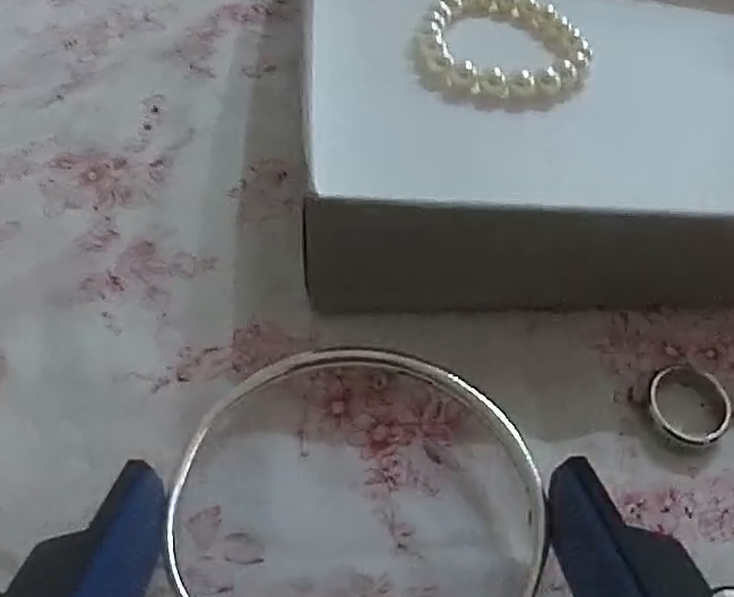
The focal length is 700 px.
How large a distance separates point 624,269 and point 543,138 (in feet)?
0.23

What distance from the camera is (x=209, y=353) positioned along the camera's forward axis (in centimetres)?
15.1

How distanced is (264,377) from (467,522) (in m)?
0.05

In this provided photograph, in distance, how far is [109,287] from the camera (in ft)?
0.53

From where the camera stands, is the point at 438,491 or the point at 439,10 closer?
the point at 438,491

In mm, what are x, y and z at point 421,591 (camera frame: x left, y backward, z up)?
(-10, -119, -54)

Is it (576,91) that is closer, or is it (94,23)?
(576,91)

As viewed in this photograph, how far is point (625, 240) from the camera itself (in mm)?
141

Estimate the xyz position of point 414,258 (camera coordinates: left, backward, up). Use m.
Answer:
(-0.010, -0.144, 0.008)

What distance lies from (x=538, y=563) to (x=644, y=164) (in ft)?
0.44

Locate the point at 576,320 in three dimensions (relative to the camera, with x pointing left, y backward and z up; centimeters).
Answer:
(-5.0, -16.1, -0.5)

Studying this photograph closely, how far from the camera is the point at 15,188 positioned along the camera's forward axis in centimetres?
18.4

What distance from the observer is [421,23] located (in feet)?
0.77

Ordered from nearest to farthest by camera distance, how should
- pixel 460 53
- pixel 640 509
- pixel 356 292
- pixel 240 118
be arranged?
1. pixel 640 509
2. pixel 356 292
3. pixel 240 118
4. pixel 460 53

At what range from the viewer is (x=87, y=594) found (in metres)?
0.08

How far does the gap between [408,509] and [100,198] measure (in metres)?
0.12

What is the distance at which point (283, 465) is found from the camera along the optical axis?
13.4 cm

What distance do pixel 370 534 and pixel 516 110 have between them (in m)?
0.14

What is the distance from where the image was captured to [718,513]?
129mm

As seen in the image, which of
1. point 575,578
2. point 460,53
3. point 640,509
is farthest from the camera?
point 460,53

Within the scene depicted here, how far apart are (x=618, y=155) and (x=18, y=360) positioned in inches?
7.02

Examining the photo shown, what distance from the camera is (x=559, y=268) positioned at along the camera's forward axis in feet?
0.49
